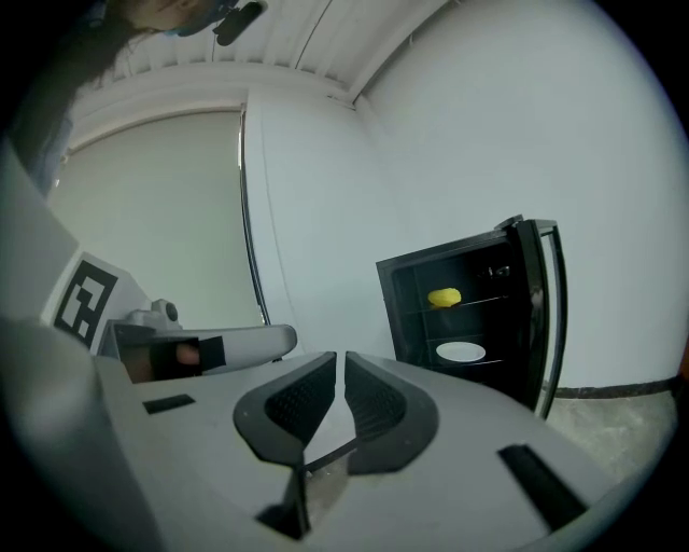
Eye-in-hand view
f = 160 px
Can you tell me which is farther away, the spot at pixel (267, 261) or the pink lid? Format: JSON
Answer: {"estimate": null}
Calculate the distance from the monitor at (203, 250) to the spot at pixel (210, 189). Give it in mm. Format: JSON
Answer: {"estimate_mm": null}
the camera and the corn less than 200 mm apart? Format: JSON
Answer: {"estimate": false}
